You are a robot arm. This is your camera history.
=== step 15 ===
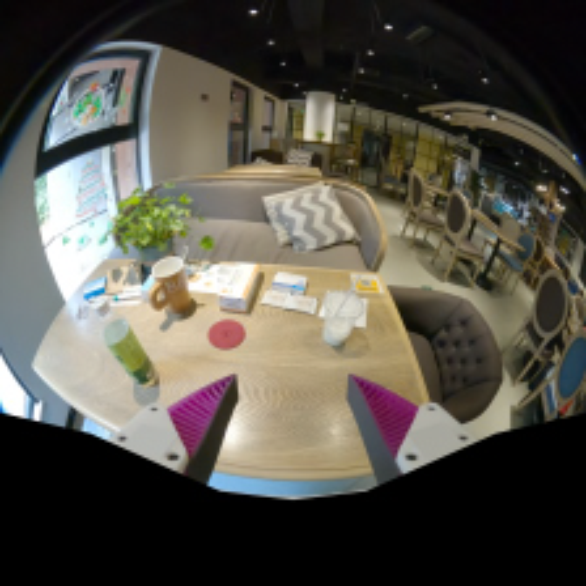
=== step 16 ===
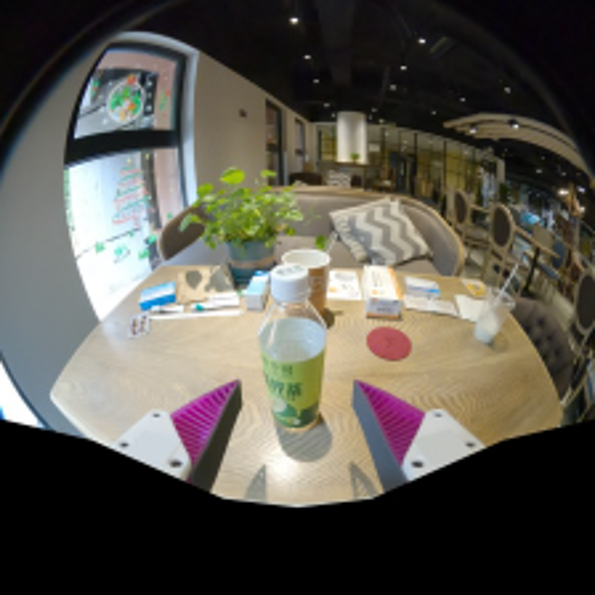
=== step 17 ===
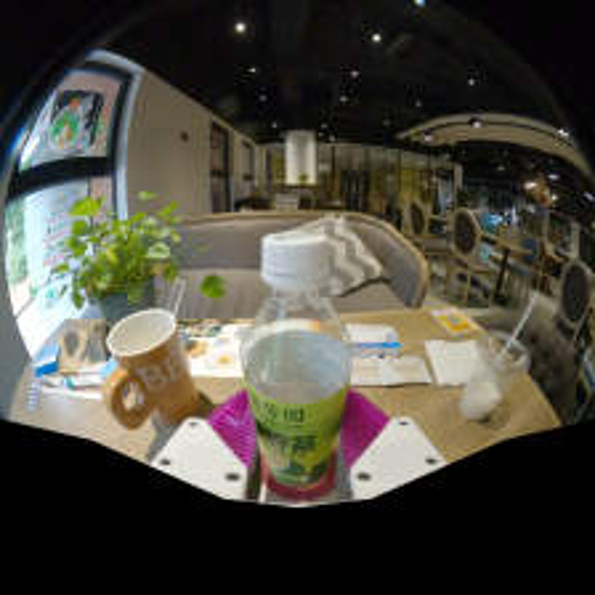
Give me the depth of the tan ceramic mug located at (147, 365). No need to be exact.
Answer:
0.2 m
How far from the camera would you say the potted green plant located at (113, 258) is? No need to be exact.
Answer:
0.3 m
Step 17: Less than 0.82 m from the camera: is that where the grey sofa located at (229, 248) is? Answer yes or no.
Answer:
no
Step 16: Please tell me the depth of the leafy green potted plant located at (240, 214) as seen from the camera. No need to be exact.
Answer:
0.5 m
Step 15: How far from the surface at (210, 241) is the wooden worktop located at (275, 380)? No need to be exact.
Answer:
0.5 m
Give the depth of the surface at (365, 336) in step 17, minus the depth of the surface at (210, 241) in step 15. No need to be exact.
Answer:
-0.3 m
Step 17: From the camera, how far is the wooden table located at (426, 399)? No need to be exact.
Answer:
0.3 m
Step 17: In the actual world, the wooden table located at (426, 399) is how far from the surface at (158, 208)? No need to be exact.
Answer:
2.3 m
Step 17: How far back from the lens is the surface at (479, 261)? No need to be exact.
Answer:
2.0 m
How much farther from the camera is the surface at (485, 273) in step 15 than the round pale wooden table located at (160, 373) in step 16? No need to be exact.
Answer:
1.9 m
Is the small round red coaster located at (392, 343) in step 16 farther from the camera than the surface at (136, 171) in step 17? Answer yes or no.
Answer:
no
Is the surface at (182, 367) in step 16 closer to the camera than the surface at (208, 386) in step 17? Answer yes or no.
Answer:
no
